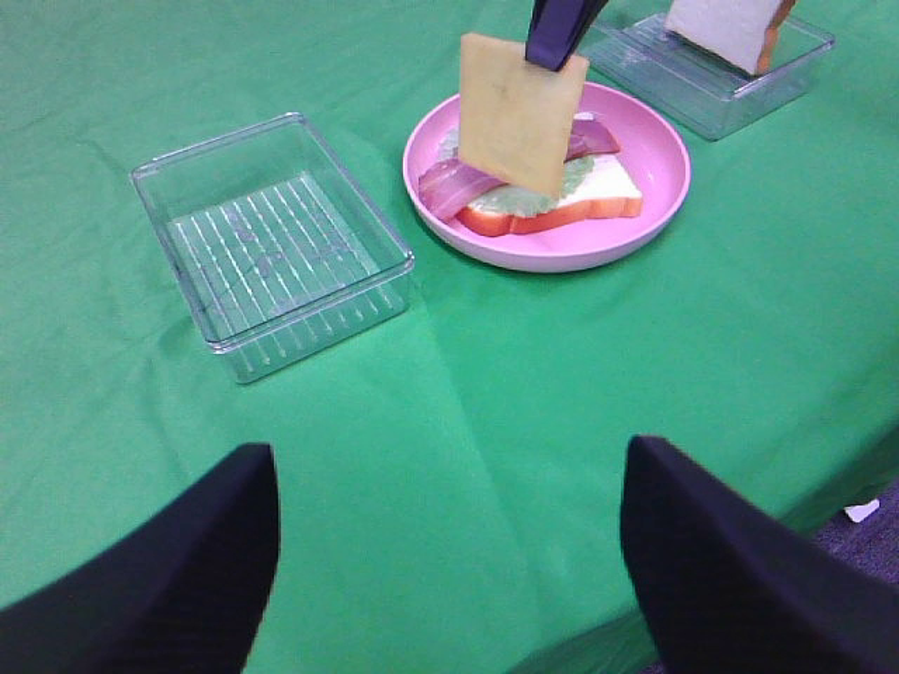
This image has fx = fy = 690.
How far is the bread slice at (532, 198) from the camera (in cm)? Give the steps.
Real size ≈ 12.8 cm
Edge pixels: (460, 210), (633, 182)
Apparent size = √((633 − 460)² + (210 − 182)²) = 175 px
Depth = focal length × real size / apparent size = 690 × 12.8 / 175 = 50.5 cm
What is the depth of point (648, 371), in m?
0.427
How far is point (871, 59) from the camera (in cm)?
64.2
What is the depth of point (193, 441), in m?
0.404
